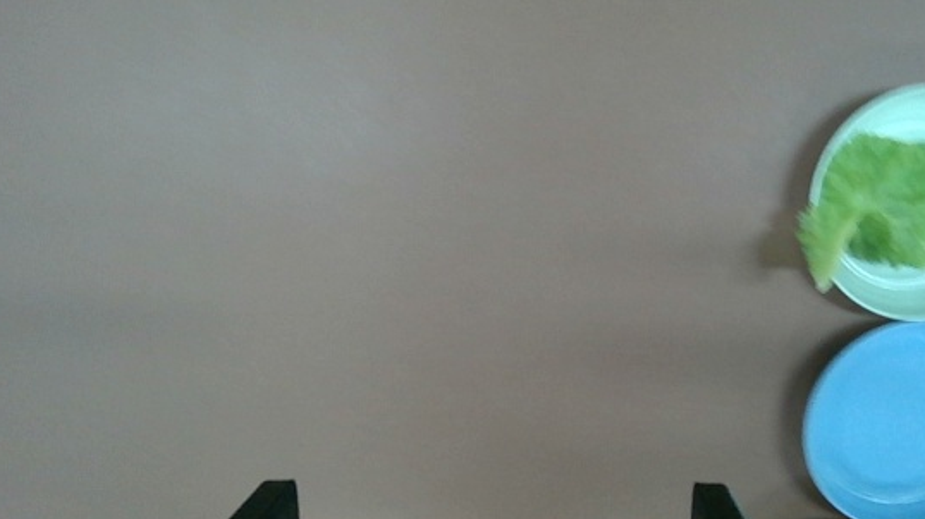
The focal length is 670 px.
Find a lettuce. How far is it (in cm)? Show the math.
Location: (888, 208)
Edges: (861, 134), (892, 264)
Size in the image = sqrt((892 - 861)^2 + (264 - 134)^2) = 134 px
True size: about 11.5 cm
Distance from the camera = focal length * true size / size in the image = 670 * 11.5 / 134 = 57.5 cm
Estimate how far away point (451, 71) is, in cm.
55.4
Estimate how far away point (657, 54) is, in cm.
55.9
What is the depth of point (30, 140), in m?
0.548
